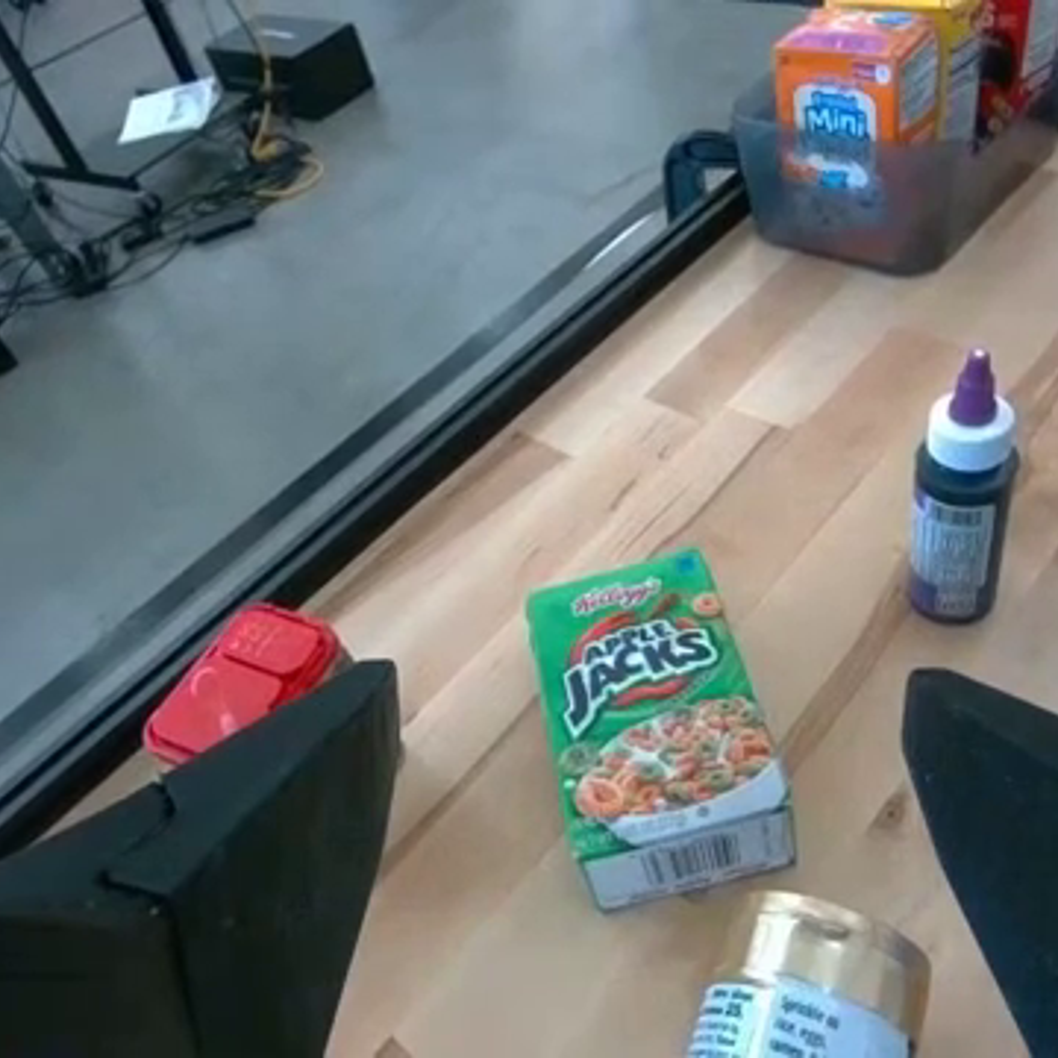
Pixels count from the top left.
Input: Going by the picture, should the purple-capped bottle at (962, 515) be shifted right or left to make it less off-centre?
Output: Left
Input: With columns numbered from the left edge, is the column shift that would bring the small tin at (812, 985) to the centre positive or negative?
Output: Negative
